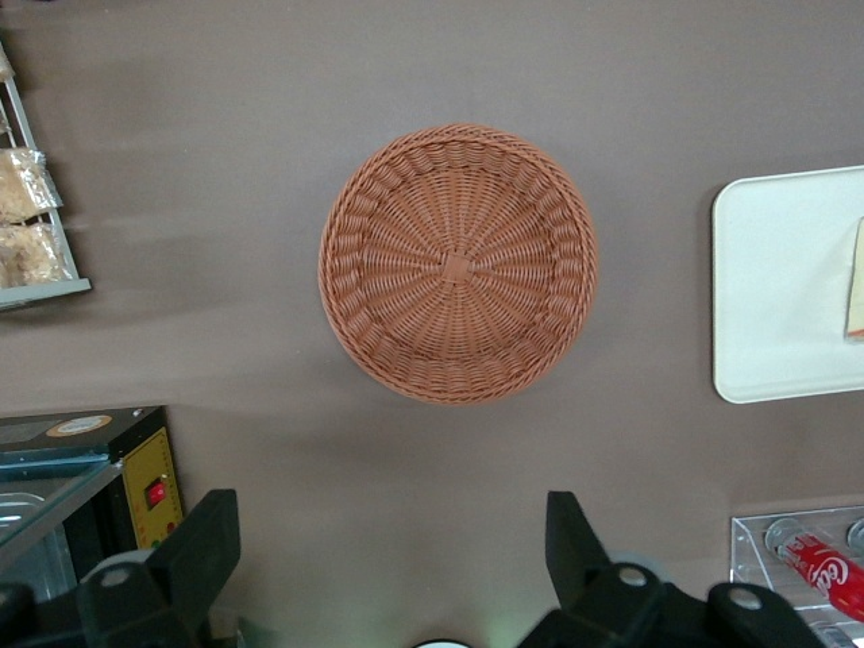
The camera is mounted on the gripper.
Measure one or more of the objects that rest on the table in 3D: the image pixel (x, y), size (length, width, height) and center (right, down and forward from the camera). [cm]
round wicker basket: [458, 262]; [28.3, 28.1, 5.8]; [2.7, -5.9, 57.5] cm

